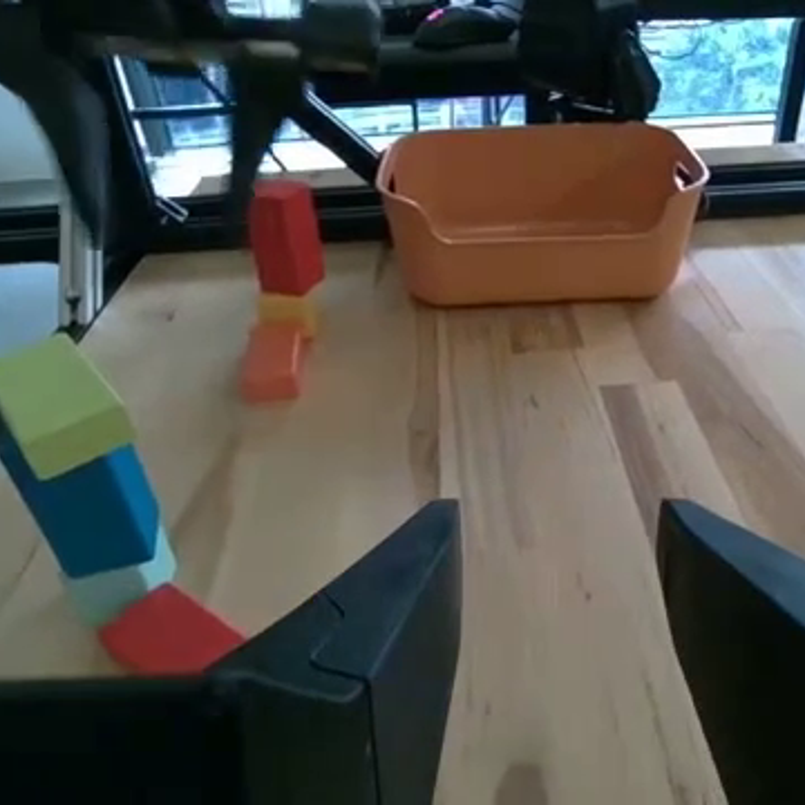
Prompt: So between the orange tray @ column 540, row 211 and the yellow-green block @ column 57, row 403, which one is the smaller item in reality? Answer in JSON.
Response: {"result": "yellow-green block"}

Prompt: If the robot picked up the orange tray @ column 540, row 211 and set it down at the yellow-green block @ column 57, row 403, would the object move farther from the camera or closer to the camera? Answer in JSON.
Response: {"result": "closer"}

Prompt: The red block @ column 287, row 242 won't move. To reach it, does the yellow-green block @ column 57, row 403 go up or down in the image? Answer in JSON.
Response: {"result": "up"}

